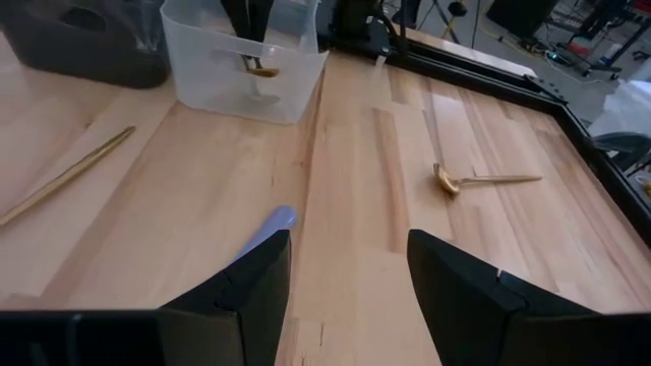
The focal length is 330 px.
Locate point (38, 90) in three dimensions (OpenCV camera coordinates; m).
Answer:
(-0.241, -0.080, 0.275)

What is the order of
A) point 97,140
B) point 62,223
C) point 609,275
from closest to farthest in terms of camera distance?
1. point 62,223
2. point 97,140
3. point 609,275

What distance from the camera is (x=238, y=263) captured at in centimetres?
7.6

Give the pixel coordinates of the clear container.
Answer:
[249, 56]

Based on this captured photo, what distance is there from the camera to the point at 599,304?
285 mm

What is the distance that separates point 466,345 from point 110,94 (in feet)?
1.107

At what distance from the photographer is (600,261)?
32.3cm

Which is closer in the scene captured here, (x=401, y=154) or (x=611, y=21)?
(x=401, y=154)

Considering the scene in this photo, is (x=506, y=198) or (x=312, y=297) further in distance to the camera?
(x=506, y=198)

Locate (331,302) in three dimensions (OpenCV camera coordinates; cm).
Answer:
(0.5, 7.9, 22.1)

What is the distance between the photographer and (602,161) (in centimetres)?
43.6

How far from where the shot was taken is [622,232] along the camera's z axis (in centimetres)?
36.7

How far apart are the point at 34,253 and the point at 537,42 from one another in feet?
15.595

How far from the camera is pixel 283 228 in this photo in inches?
9.69

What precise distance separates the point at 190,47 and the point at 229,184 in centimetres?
11.5

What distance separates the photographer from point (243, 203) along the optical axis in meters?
0.255

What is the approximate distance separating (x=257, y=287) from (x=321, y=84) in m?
0.365

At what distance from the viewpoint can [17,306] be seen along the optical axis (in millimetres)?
173
